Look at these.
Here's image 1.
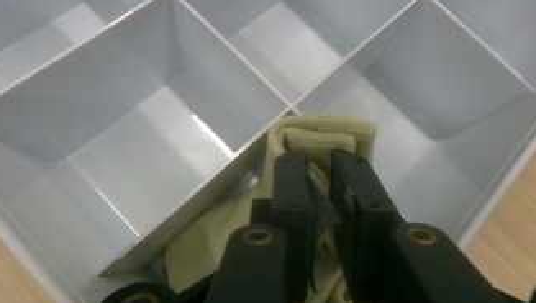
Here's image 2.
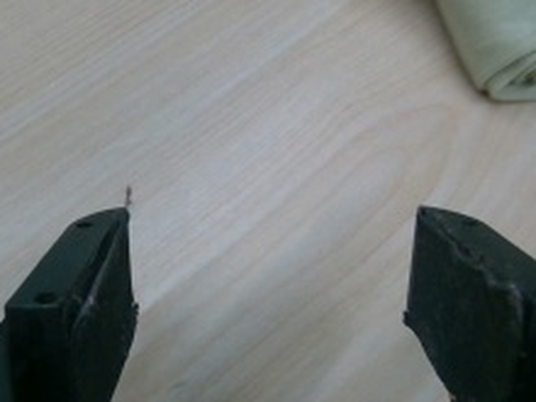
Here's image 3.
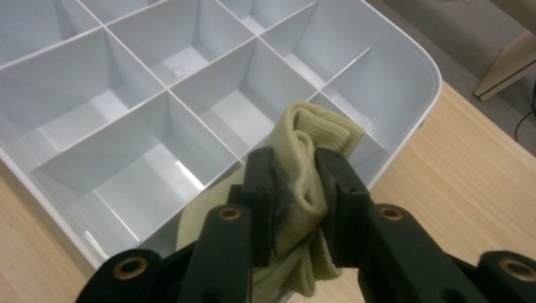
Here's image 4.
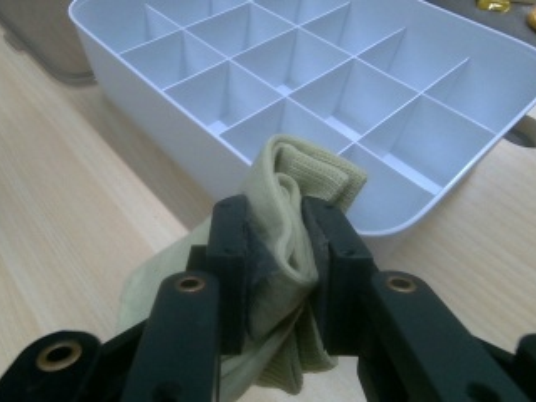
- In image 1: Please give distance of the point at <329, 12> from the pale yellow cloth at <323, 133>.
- roughly 0.111 metres
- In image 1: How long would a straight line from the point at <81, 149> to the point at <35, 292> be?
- roughly 0.060 metres
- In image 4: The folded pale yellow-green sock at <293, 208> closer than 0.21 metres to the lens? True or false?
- true
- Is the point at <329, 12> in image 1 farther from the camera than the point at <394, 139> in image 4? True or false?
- false
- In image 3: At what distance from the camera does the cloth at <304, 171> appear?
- roughly 0.087 metres
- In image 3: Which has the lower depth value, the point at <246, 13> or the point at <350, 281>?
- the point at <350, 281>
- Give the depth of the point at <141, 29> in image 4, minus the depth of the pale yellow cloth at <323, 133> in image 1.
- 0.236 metres
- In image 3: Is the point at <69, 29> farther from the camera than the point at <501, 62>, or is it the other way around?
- the point at <501, 62>
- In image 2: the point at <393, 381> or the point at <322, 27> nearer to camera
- the point at <393, 381>
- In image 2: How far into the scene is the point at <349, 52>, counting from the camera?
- roughly 0.166 metres
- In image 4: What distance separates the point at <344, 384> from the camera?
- roughly 0.207 metres
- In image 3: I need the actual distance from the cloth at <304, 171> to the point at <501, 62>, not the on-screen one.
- roughly 1.953 metres
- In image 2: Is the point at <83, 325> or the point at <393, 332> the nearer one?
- the point at <83, 325>
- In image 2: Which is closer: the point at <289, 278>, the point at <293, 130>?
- the point at <289, 278>
